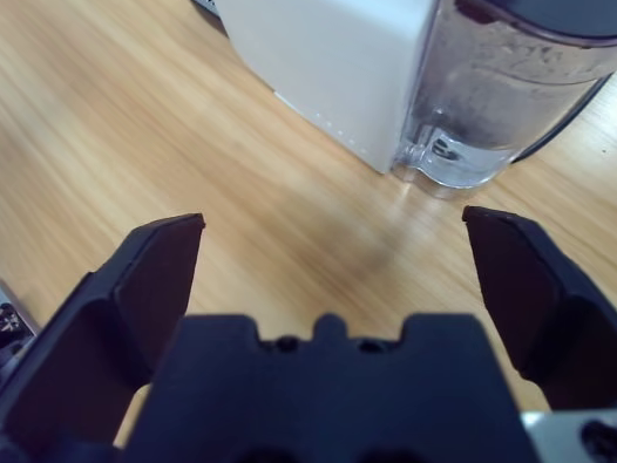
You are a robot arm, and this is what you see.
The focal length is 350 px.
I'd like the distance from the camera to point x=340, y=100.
About 23 cm
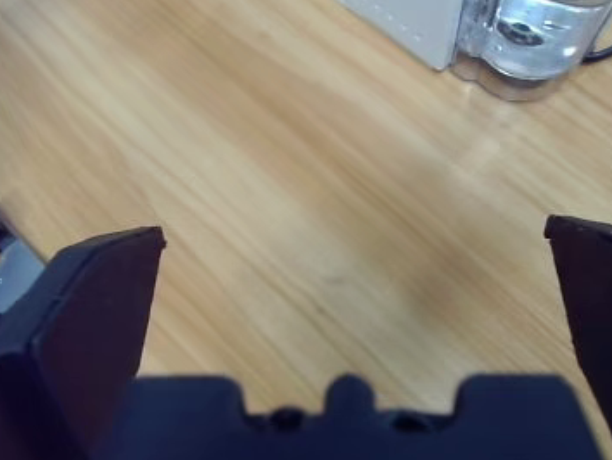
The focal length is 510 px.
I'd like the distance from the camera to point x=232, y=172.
About 35 cm
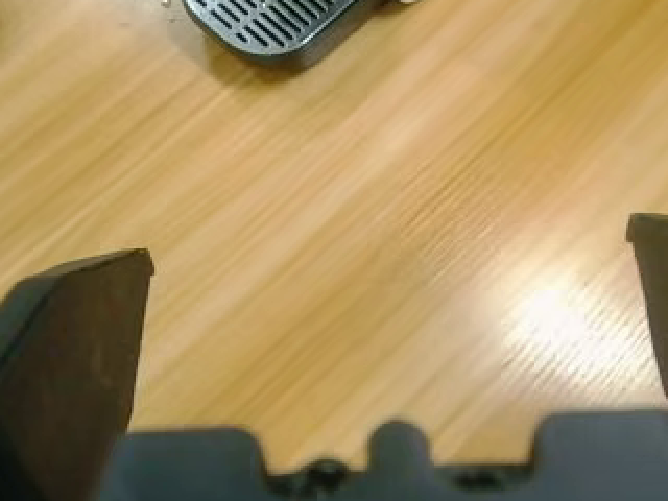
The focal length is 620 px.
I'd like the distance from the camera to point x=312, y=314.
About 31 cm
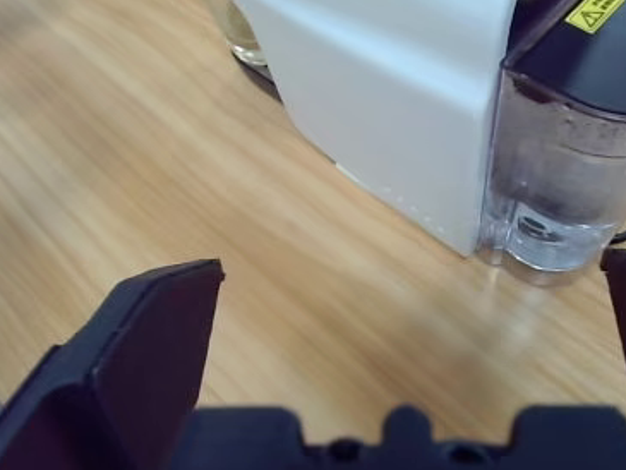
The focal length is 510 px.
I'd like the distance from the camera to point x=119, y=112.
About 46 cm
